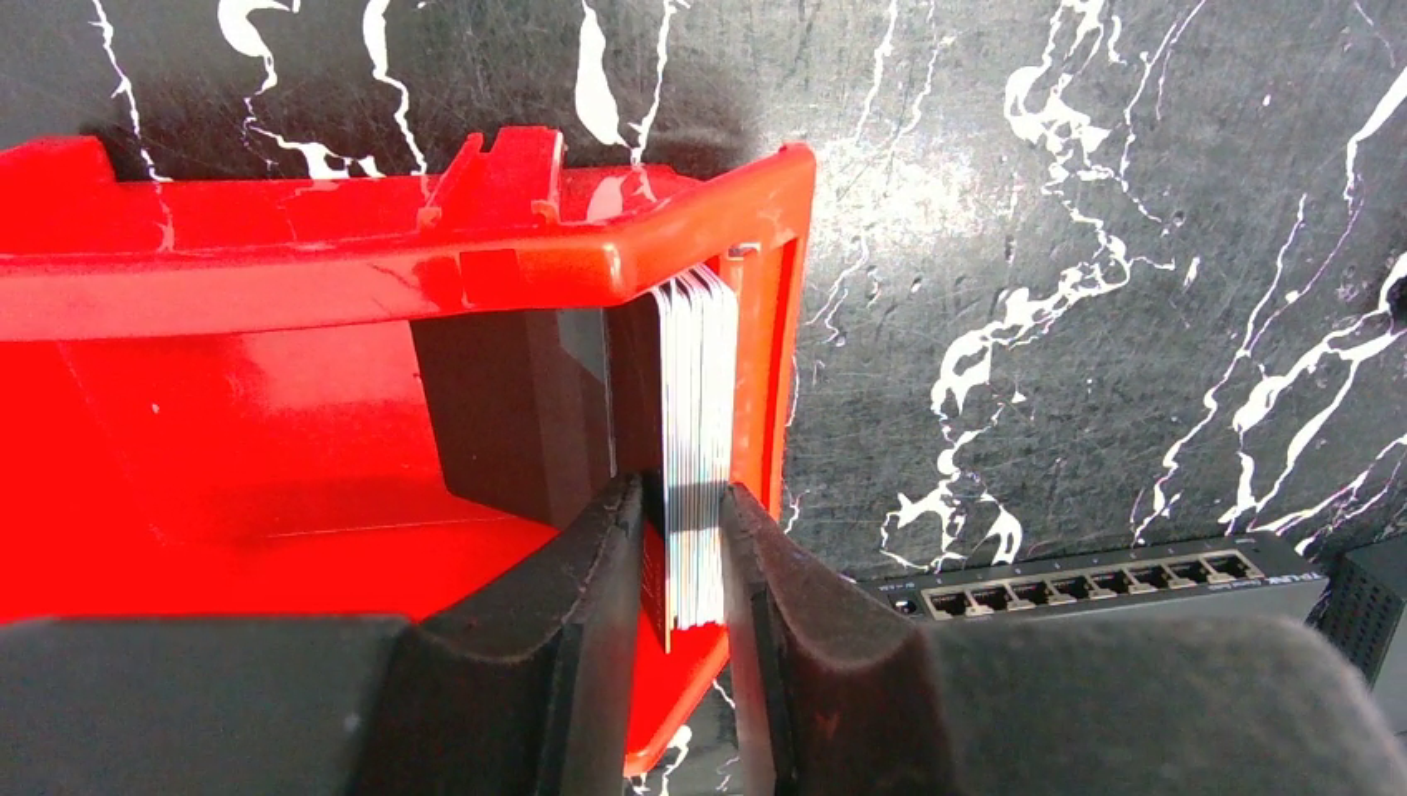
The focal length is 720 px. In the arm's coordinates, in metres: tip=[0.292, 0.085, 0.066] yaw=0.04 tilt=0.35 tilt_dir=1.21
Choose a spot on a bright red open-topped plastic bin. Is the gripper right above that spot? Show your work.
Bright red open-topped plastic bin: at (221, 480)
Where the gripper would land: (678, 489)
Offset right in the picture: about -0.116 m
Offset up in the picture: about -0.021 m
Picture right, in the arm's axes = (cos(yaw), sin(yaw)) = (cos(0.04), sin(0.04)) = (0.999, 0.040)
Picture up, in the arm's axes = (-sin(yaw), cos(yaw)) = (-0.040, 0.999)
Move = offset right * picture right + offset up * picture up = -0.116 * (0.999, 0.040) + (-0.021) * (-0.040, 0.999) = (-0.115, -0.026) m
Goal = tip + move = (0.292, 0.085) + (-0.115, -0.026) = (0.177, 0.059) m
Length of the move = sqrt((-0.115)^2 + (-0.026)^2) = 0.118 m
Lined up (within 0.02 m)? 0.118 >= 0.02, so no
